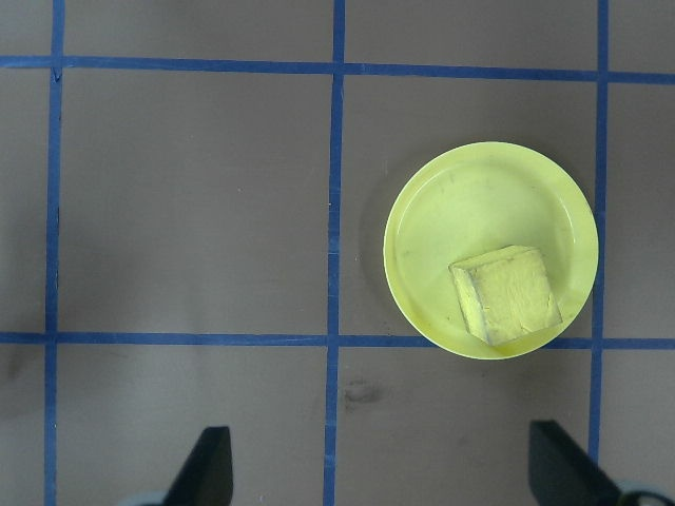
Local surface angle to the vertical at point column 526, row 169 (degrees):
60 degrees
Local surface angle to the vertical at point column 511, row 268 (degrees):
88 degrees
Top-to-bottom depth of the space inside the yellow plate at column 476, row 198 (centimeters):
1.4 cm
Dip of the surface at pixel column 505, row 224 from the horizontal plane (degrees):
1 degree
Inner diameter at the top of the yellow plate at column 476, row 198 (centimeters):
17.5 cm
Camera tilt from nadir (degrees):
2 degrees
